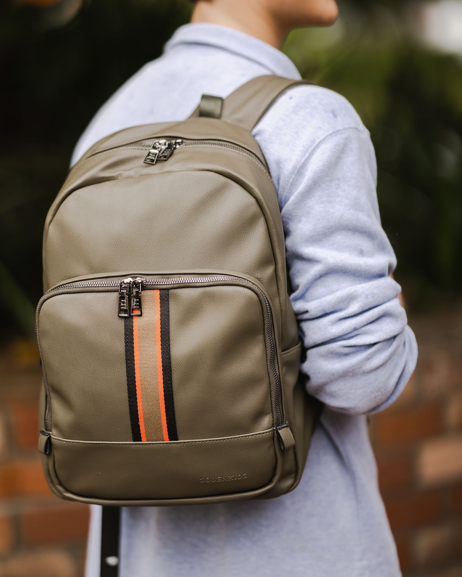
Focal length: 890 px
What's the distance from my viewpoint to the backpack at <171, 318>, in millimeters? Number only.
928
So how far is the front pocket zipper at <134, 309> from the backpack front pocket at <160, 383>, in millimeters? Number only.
82
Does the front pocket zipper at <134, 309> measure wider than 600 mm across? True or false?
false
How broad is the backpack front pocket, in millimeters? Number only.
256
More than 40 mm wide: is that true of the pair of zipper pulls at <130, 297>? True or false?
false
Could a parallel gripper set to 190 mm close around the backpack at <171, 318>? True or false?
false
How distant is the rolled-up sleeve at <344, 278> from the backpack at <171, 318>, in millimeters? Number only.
191
